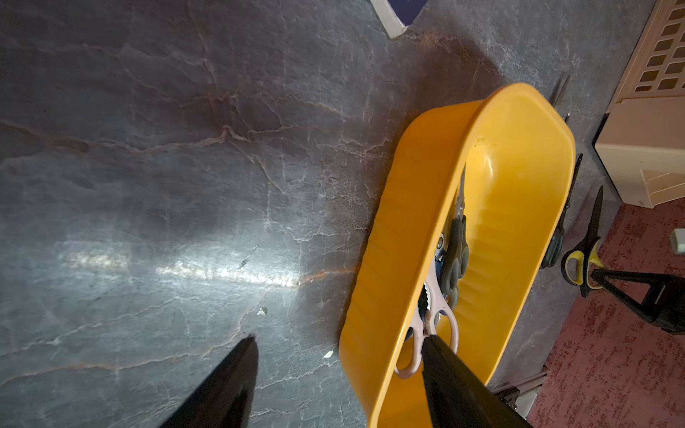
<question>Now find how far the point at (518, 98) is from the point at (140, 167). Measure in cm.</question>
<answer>20.1 cm.</answer>
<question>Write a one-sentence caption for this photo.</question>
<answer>A yellow bin with scissors inside sits on a dark, marble-patterned table, with more scissors lying beside it.</answer>
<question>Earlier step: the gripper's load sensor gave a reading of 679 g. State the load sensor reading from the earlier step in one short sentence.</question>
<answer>The load sensor reading was 679 g.</answer>
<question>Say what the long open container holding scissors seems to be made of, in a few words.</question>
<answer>Smooth, shiny plastic</answer>
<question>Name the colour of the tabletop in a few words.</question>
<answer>Dark grey with brownish veins</answer>
